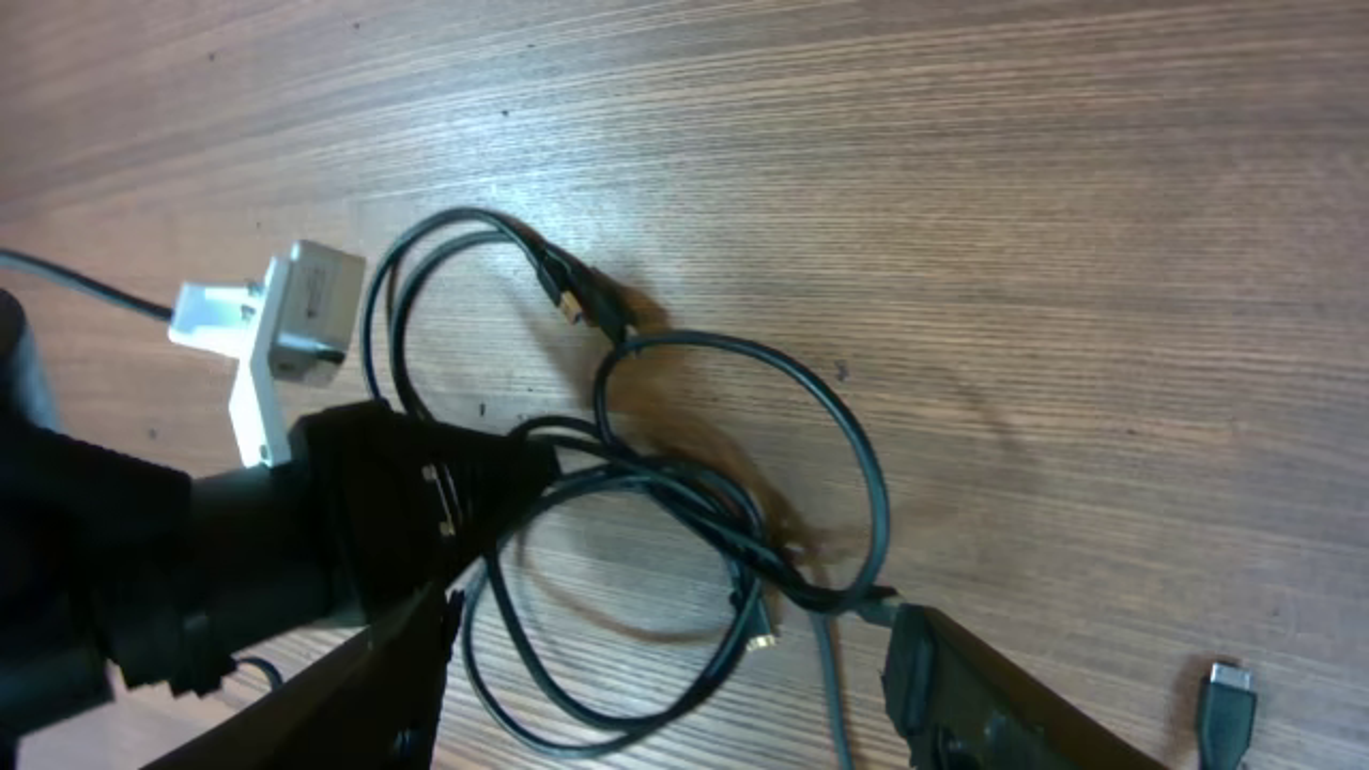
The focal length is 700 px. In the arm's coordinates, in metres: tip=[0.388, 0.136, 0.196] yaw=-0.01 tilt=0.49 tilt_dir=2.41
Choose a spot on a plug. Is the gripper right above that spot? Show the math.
Plug: at (1228, 698)
Going straight down, the gripper lands at: (865, 416)
Offset right in the image ≈ 0.129 m
Offset up in the image ≈ -0.092 m
Image right, in the arm's axes = (cos(yaw), sin(yaw)) = (cos(-0.01), sin(-0.01)) = (1.000, -0.010)
Image up, in the arm's axes = (-sin(yaw), cos(yaw)) = (0.010, 1.000)
Move = offset right × image right + offset up × image up = 0.129 × (1.000, -0.010) + (-0.092) × (0.010, 1.000) = (0.128, -0.093) m
Goal = tip + move = (0.388, 0.136) + (0.128, -0.093) = (0.516, 0.043) m
Distance to move = √(0.128² + (-0.093)²) = 0.158 m
Lined up (within 0.02 m)? 0.158 ≥ 0.02, so no
